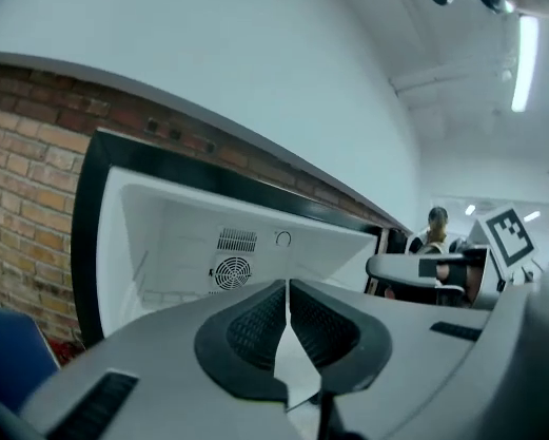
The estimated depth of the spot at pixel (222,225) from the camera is 32.0 centimetres.
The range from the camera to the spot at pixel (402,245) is 25.1 centimetres.
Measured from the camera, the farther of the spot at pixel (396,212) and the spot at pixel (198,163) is the spot at pixel (396,212).
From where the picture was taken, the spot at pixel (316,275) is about 36.8 centimetres away.
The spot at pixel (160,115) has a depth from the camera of 36.4 centimetres.
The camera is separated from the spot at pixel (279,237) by 40.0 centimetres.
